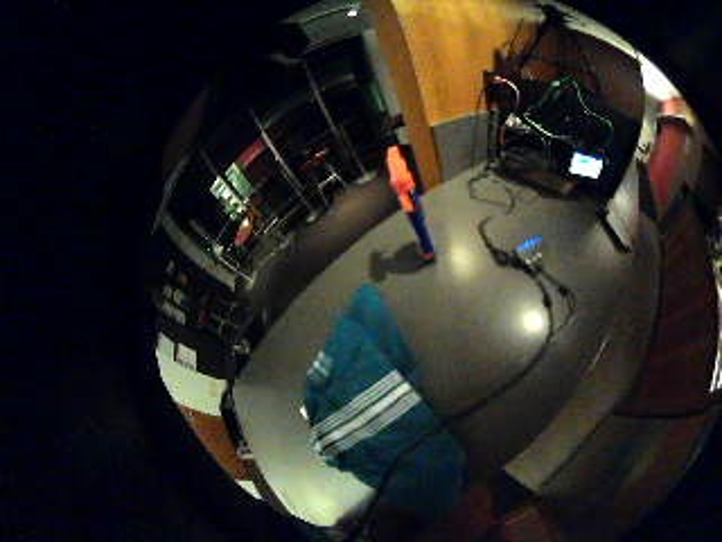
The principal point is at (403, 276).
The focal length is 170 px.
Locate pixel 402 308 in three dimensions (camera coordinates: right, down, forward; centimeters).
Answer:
(-0.3, 7.2, 39.3)

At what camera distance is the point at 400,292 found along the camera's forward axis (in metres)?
0.414

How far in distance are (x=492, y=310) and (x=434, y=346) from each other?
137 mm

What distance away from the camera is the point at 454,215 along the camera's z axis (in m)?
0.473

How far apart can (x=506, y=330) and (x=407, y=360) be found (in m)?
0.201

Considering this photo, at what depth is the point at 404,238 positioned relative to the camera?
19.47 inches

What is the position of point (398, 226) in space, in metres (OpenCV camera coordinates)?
(-0.018, -0.159, 0.532)

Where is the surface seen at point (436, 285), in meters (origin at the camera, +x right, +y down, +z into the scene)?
(0.075, 0.020, 0.387)

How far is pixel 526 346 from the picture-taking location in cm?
25.1

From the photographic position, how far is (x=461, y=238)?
42.5 centimetres

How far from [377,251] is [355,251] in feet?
0.314

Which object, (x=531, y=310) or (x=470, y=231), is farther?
(x=470, y=231)

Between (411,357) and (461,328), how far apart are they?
11.6 centimetres

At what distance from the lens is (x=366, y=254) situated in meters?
0.525

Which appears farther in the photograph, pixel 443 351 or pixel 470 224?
pixel 470 224

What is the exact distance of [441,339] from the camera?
32.7cm

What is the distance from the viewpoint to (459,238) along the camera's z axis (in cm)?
42.9

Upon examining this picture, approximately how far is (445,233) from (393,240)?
6.11 inches

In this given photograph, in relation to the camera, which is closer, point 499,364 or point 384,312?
point 499,364

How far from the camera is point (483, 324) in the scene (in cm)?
30.6
